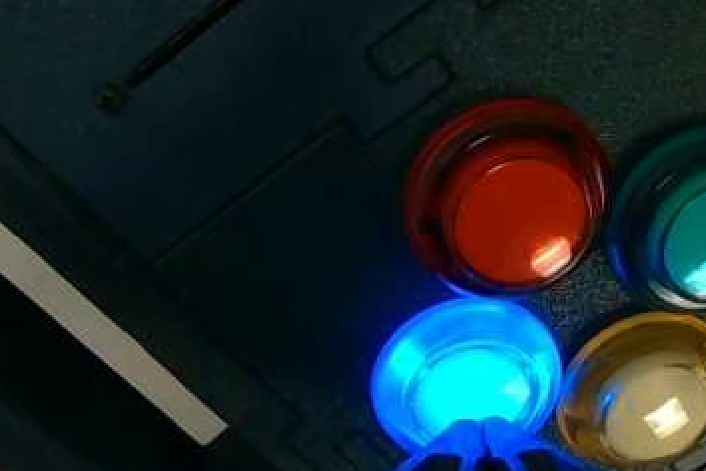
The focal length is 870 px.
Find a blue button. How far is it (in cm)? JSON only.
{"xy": [467, 374], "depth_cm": 13.9}
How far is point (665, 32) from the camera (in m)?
0.126
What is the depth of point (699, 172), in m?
0.131
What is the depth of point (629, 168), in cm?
13.5
